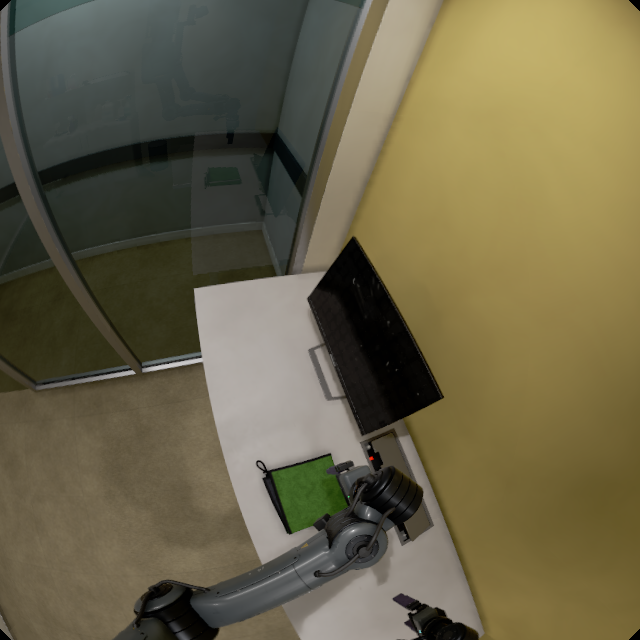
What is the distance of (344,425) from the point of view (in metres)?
0.815

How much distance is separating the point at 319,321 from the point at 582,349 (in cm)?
74.1

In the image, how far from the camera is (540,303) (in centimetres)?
39.5

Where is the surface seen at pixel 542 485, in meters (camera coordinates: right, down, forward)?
(0.508, 0.378, 0.376)

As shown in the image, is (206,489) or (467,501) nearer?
(467,501)

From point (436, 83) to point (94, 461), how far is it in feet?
7.322

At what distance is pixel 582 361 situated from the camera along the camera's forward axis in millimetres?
317

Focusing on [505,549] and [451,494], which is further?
[451,494]

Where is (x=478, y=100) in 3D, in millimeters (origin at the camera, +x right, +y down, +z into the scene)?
(352, -487, 377)

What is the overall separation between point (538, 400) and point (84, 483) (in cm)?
204.9

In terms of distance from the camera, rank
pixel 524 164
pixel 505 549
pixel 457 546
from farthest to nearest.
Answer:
pixel 457 546
pixel 505 549
pixel 524 164

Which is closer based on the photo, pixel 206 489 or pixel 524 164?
pixel 524 164

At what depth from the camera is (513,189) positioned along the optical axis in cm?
39.2

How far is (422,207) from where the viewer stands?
2.106 ft

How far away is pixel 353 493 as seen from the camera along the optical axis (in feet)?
1.127

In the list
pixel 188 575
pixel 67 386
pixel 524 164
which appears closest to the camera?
pixel 524 164

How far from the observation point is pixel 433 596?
1.644 ft

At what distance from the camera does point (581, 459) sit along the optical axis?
0.975ft

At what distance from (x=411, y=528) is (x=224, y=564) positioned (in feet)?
3.502

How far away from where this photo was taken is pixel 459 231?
55.1 cm

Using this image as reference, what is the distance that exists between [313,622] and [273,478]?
20.24 inches

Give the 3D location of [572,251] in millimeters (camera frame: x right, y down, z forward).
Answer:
(445, -121, 312)

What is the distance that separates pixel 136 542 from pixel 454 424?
1667mm
